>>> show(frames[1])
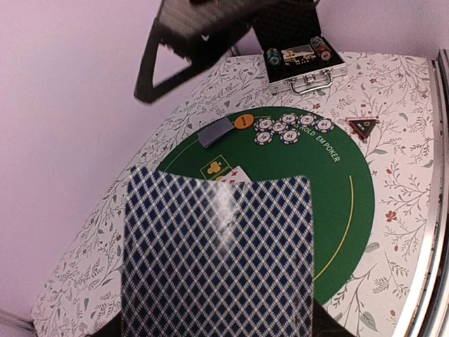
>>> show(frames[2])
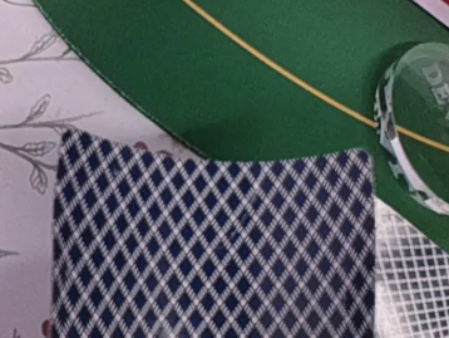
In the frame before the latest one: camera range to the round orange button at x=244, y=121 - 21 in
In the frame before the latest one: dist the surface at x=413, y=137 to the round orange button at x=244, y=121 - 14 in
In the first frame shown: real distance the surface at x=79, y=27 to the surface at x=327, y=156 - 25 in
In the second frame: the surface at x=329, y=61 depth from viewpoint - 5 in
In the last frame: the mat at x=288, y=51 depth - 5 in
